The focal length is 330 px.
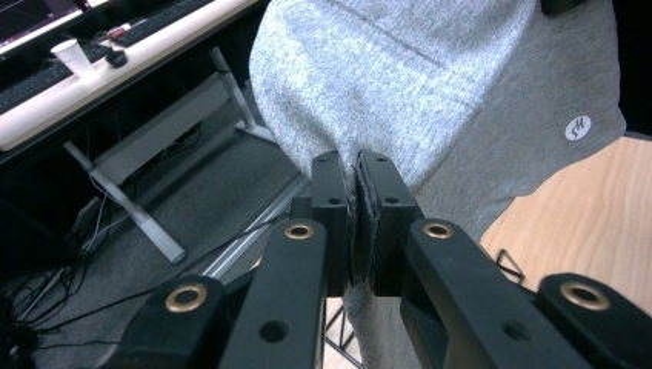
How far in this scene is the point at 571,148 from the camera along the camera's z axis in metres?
0.19

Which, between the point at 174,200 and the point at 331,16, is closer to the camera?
the point at 331,16

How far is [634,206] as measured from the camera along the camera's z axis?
0.42 meters

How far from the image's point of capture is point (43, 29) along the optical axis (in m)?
1.18

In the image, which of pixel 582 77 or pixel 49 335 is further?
pixel 49 335

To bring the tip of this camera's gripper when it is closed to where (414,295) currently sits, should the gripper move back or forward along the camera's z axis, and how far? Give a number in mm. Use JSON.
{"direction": "back", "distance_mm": 33}

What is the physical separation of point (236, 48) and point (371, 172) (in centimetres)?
215.6

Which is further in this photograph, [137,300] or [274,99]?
[137,300]

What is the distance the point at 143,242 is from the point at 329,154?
167.9 centimetres

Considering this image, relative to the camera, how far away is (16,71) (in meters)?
1.15

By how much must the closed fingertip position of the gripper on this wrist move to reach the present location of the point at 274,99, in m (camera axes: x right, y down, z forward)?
(-0.034, -0.041, 0.042)

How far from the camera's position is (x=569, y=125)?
0.615ft

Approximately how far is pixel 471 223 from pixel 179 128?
1.69m

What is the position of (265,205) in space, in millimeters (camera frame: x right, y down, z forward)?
(-278, 93, 1527)

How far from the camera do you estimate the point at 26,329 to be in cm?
133.9

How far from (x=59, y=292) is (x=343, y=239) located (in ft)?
6.11

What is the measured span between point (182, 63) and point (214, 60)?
27.03 inches

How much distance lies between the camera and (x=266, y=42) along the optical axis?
16.1 centimetres

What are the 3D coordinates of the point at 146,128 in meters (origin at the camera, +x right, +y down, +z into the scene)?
(-0.823, -0.259, 1.525)

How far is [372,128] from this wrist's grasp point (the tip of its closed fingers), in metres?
0.04

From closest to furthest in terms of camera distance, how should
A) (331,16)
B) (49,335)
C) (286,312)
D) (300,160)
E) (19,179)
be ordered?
(286,312)
(300,160)
(331,16)
(49,335)
(19,179)

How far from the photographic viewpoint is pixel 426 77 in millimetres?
154

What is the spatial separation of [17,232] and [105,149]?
0.49 meters

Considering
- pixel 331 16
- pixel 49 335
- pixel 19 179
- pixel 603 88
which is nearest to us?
pixel 331 16

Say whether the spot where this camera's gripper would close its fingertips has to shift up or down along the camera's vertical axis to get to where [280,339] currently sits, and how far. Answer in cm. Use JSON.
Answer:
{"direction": "down", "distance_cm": 2.3}

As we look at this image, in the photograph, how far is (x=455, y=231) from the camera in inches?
2.97

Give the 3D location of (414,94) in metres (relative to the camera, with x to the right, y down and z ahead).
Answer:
(0.040, -0.041, 0.152)
